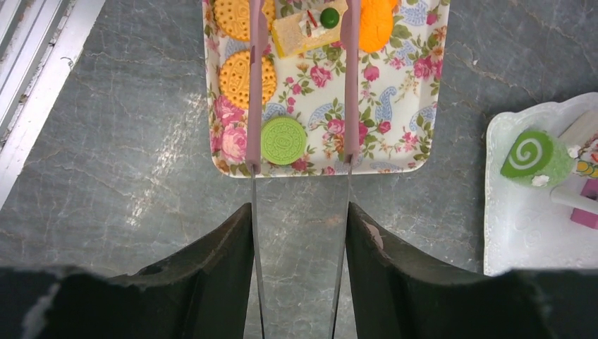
Must the jaws be moved left so they line up with the floral tray at 401,70?
Answer:
no
Please identify which of the green swirl cake at 539,162 and the yellow biscuit at 235,67 is closest to the gripper fingertips. Answer in a sentence.
Answer:
The yellow biscuit — that one's closer.
Do you know how far the fingertips are from the small orange-yellow toy cake at 308,30 (m)? Answer in a sentence.
Answer:
That's about 0.15m.
Along the gripper's pointing direction, how far is the fingertip plane from the floral tray at 401,70 (m)? Tell me briefly.
Answer:
About 0.18m along the axis.
